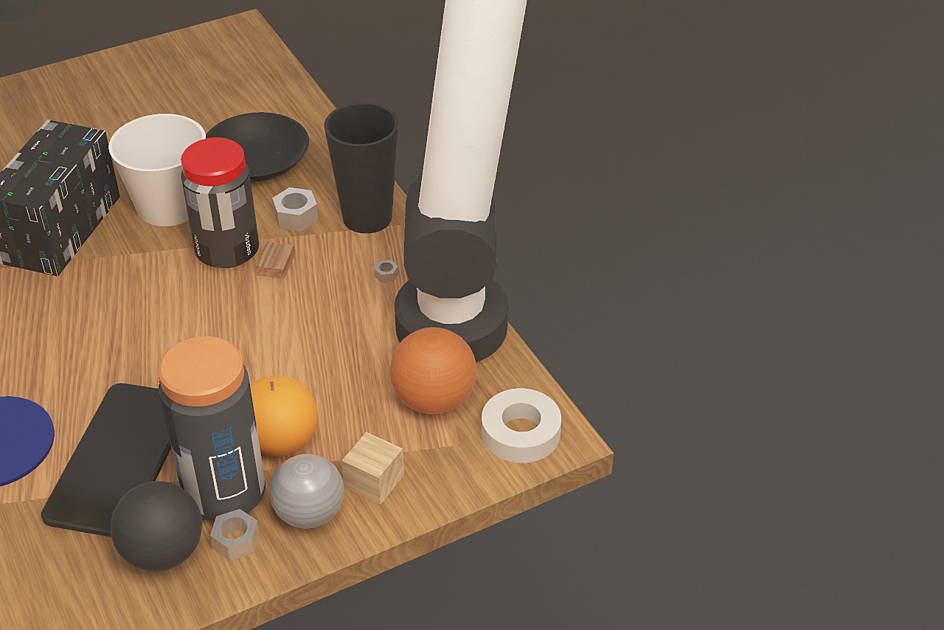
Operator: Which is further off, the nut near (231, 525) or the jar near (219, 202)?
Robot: the jar
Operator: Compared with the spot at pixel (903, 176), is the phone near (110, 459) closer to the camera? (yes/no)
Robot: yes
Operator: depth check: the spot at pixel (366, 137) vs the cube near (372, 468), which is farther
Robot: the spot at pixel (366, 137)
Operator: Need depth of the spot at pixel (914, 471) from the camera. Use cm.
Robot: 211cm
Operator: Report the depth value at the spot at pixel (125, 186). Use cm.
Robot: 139cm
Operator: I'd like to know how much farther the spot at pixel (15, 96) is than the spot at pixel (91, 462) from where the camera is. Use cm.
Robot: 38cm
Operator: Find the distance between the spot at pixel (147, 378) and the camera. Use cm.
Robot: 120cm
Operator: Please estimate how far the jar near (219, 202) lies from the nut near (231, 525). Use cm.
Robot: 31cm
